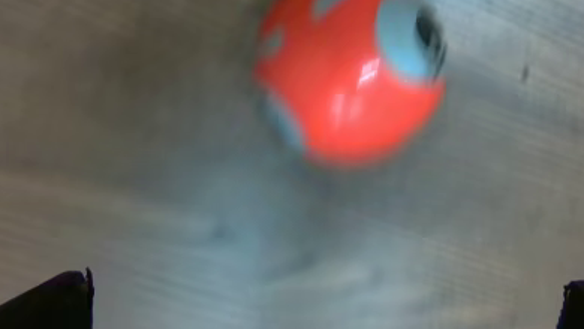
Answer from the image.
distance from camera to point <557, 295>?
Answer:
Looks like 0.207 meters.
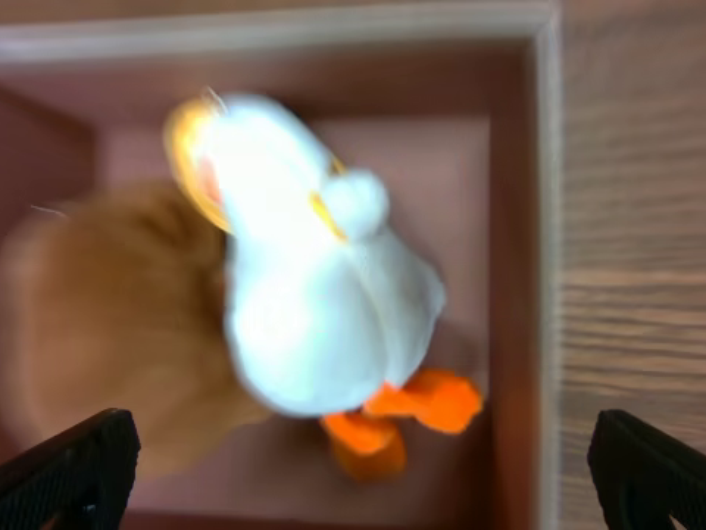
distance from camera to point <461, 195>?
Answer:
Looks like 0.207 meters.
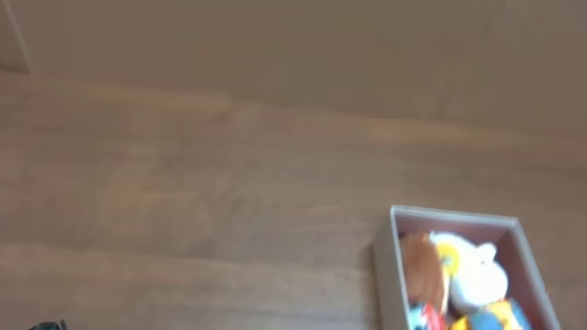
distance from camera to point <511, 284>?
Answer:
Looks like 0.606 meters.
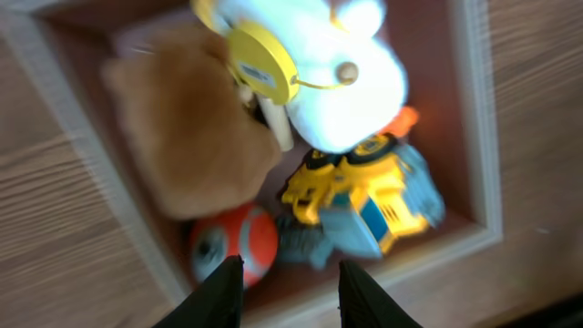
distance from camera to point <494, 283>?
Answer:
Looks like 0.319 meters.
